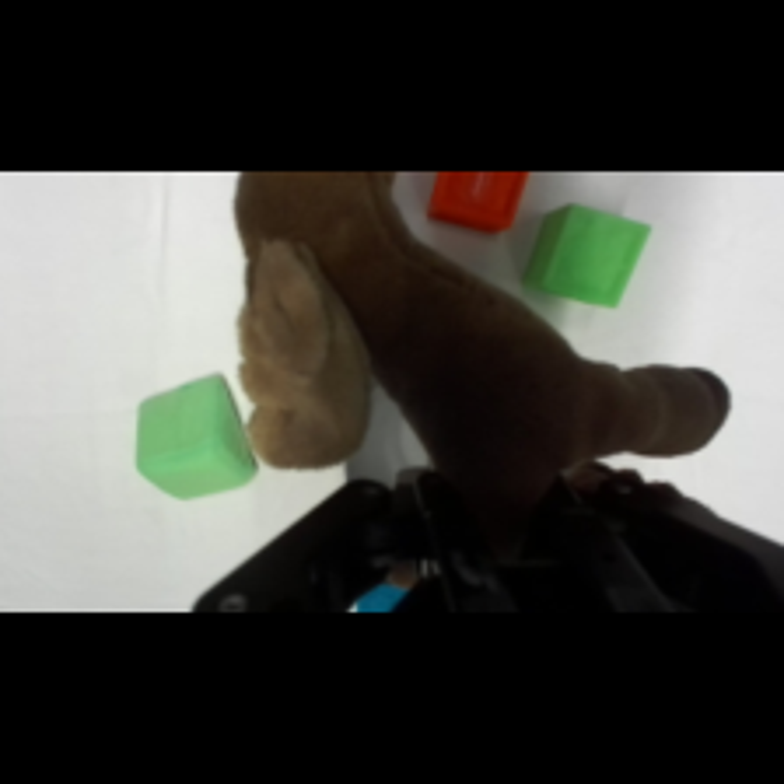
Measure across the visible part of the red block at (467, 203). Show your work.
Real size ~ 5.6 cm
Opposite edges: (428, 203), (516, 203)
Size in the image = 516 - 428 = 88 px
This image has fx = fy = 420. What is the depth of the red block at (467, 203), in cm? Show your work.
Depth = focal length * real size / size in the image = 420 * 5.6 / 88 = 26.7 cm
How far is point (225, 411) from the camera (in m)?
0.353
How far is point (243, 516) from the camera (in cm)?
40.1
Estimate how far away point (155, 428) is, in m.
0.350
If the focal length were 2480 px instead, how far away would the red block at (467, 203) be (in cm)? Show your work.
Depth = focal length * real size / size in the image = 2480 * 5.6 / 88 = 157.8 cm
